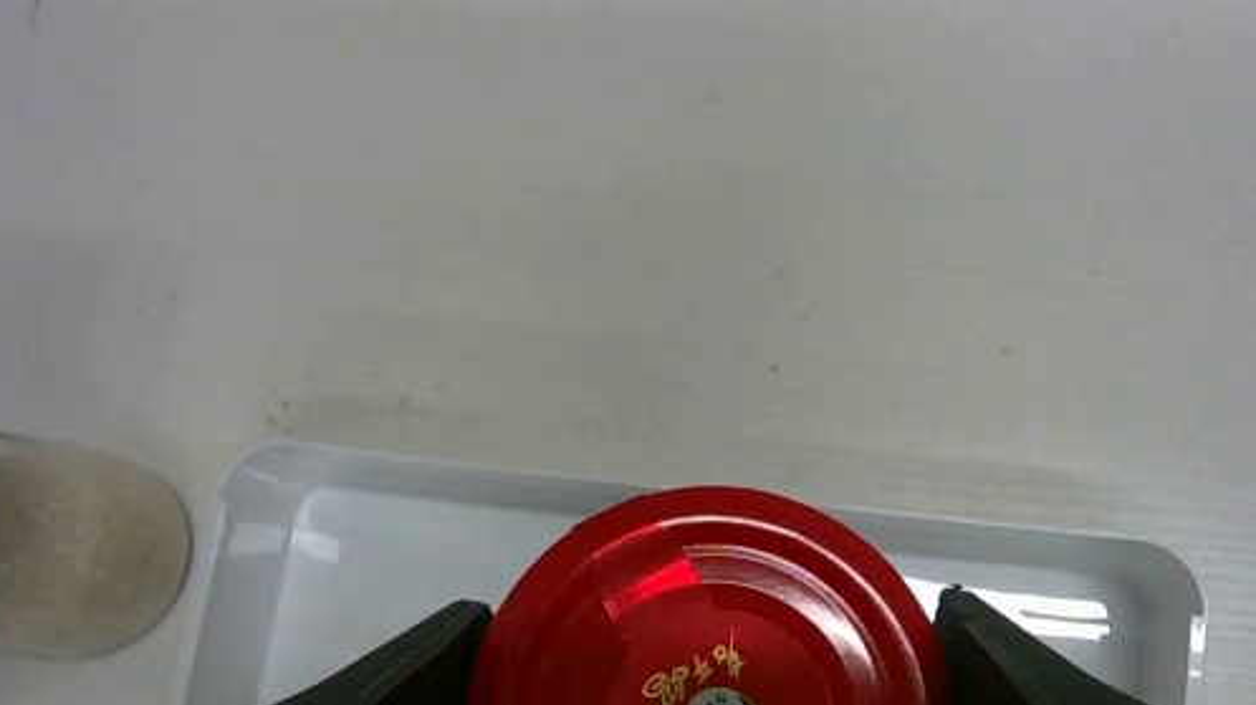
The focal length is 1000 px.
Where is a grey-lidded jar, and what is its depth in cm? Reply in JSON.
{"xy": [61, 544], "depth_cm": 26.5}
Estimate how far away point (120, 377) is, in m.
0.331
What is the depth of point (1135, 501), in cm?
30.1
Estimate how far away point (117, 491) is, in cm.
28.8
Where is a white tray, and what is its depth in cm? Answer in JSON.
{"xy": [342, 547], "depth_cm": 31.1}
